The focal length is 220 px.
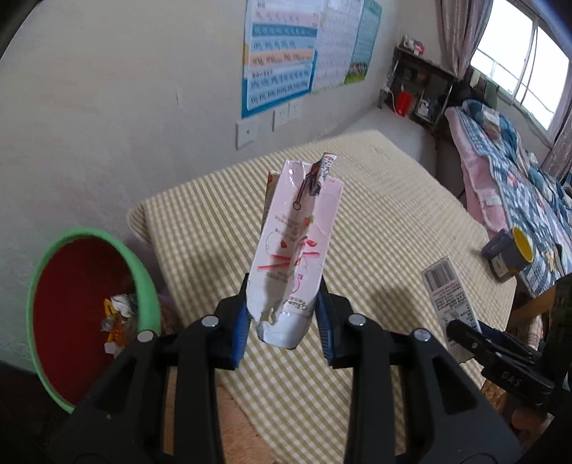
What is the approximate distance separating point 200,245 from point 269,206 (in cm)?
18.1

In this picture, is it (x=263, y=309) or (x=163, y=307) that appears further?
(x=163, y=307)

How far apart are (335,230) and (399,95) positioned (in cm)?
232.2

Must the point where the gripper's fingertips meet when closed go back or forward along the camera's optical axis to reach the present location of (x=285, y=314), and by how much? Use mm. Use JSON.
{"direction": "back", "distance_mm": 41}

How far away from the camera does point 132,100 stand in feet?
0.925

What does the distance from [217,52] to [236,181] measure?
1.068 feet

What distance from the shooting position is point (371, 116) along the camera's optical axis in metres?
1.704

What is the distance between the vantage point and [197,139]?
488 mm

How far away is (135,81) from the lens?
26.0cm

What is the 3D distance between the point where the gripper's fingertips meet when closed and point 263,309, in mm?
40

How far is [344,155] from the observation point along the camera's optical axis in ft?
1.353

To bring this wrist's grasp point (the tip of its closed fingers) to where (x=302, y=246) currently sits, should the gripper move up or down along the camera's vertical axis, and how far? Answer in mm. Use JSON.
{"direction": "up", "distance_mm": 25}

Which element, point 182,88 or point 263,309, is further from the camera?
point 182,88

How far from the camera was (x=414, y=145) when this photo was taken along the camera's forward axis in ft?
4.982

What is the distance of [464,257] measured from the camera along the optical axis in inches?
11.65

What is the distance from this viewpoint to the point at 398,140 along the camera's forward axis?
1.510m

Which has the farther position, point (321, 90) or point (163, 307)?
point (321, 90)

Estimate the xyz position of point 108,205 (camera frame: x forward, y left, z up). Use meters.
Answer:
(0.355, 0.370, 0.041)

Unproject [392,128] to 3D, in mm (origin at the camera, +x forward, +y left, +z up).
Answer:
(1647, -956, 856)

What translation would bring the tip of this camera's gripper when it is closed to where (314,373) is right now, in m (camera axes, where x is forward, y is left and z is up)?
(0.054, -0.030, -0.115)

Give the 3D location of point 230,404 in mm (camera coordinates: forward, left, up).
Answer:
(147, 49, -164)

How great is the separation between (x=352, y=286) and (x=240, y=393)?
0.570 feet

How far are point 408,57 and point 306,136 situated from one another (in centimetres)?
186.0

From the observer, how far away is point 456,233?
32.7cm

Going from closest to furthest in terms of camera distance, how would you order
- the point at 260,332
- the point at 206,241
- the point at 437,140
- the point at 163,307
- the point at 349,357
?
the point at 349,357, the point at 260,332, the point at 163,307, the point at 206,241, the point at 437,140

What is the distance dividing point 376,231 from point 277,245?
0.810 feet

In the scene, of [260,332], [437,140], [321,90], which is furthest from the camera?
[437,140]
